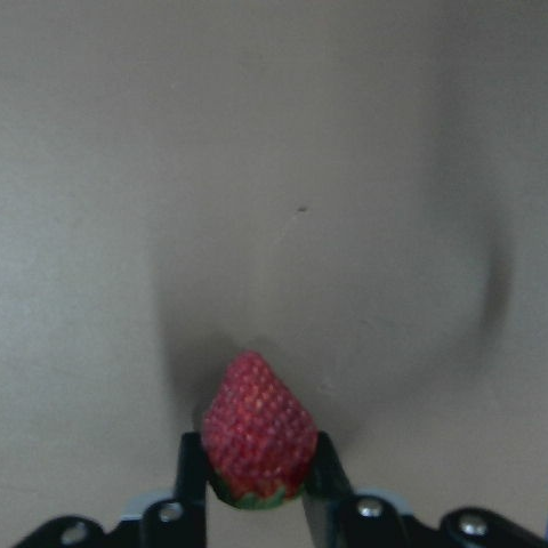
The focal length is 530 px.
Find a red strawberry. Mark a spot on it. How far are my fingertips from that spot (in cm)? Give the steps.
Where the fingertips would meet: pixel (254, 466), depth ≈ 16.0 cm
Red strawberry: pixel (259, 434), depth ≈ 13.1 cm
Ahead = object depth − fingertip depth = 13.1 − 16.0 = -2.9 cm
Right of the fingertips ≈ -0.1 cm
Down from the fingertips ≈ -1.8 cm
Distance = √(ahead² + right² + down²) = √((-2.9)² + (-0.1)² + (-1.8)²) = 3.4 cm
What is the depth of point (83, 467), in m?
0.161
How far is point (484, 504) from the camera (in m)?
0.172
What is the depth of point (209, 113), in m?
0.136
